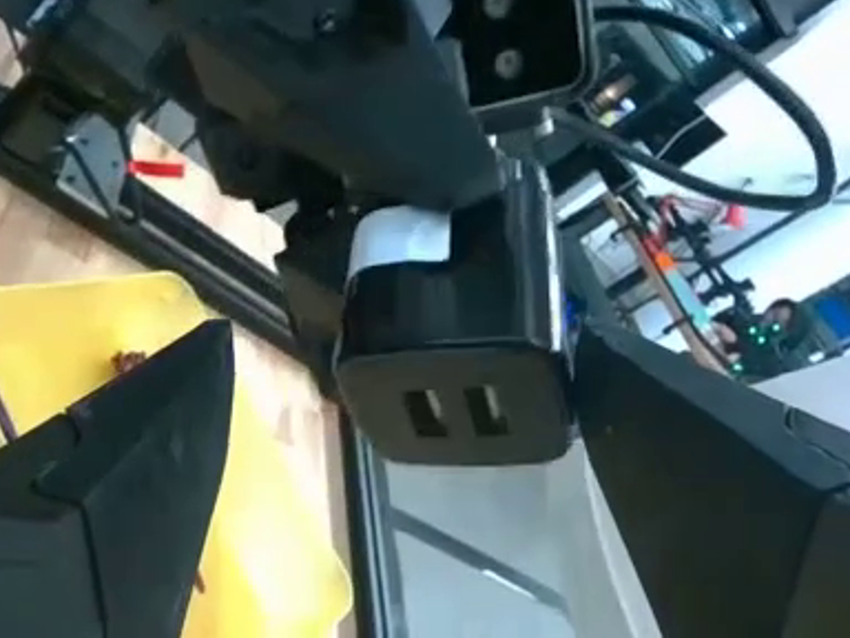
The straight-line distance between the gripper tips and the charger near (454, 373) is 0.5 in.
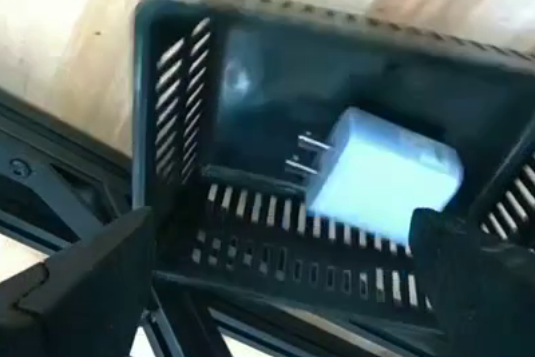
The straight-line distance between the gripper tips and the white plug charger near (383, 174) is 2.3 in.
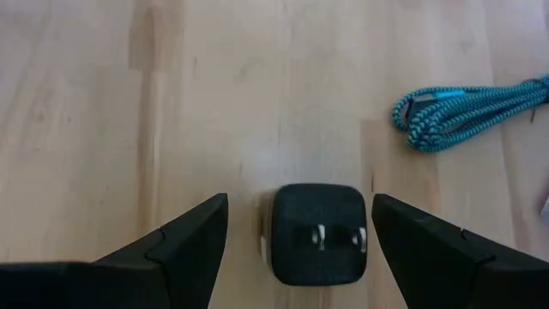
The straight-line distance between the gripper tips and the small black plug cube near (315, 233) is 1.1 in.
